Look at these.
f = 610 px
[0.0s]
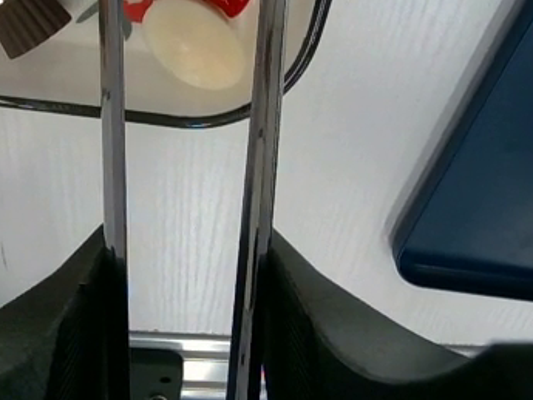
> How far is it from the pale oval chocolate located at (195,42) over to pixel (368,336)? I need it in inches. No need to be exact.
~6 inches
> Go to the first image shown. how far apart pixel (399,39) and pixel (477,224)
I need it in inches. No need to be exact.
~4 inches
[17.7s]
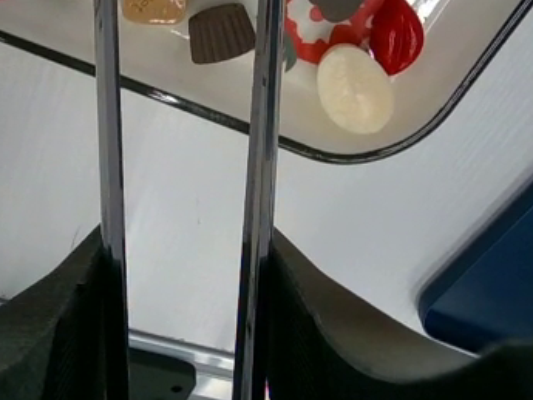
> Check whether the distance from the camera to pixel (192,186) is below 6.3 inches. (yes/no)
No
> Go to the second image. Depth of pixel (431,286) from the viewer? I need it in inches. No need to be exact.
~13 inches
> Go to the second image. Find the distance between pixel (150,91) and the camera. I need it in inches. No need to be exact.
~9 inches
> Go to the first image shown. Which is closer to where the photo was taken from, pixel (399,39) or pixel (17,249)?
Pixel (399,39)
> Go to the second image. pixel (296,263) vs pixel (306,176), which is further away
Pixel (306,176)
